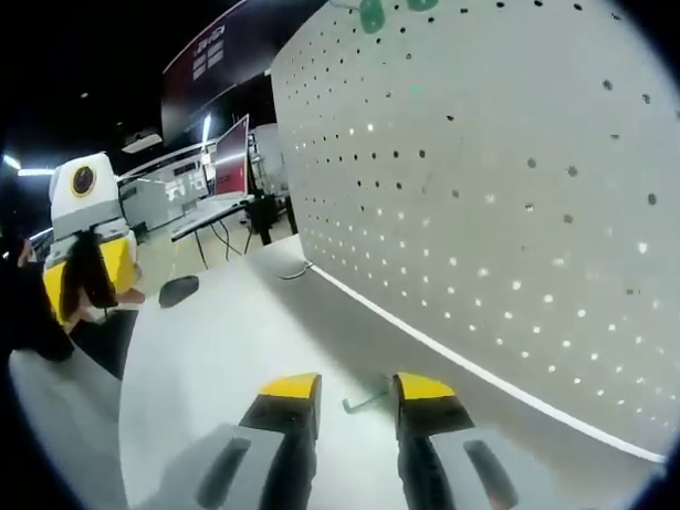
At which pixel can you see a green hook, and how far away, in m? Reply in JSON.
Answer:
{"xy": [366, 402], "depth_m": 0.166}

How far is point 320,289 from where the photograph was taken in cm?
34.3

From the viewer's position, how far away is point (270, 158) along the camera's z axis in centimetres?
428.3

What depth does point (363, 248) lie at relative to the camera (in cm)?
25.3

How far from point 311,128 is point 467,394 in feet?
1.047

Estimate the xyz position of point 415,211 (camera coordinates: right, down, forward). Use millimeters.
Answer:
(58, -34, 173)

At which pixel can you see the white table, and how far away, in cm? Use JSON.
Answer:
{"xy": [207, 347], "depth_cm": 25.3}

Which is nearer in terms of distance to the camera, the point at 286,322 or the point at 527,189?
the point at 527,189

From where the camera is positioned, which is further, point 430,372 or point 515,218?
point 430,372

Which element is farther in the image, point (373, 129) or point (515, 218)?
point (373, 129)

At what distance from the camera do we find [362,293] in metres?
0.292

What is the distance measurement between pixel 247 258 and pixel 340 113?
40.5cm

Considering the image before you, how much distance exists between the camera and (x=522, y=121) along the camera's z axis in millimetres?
79

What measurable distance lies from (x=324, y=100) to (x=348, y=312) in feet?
0.820

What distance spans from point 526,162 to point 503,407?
182mm

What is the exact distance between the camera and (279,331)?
0.889 feet

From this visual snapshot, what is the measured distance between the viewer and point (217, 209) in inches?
24.00

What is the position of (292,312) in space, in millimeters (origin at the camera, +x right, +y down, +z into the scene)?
(-64, 77, 304)

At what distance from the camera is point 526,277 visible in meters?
0.109
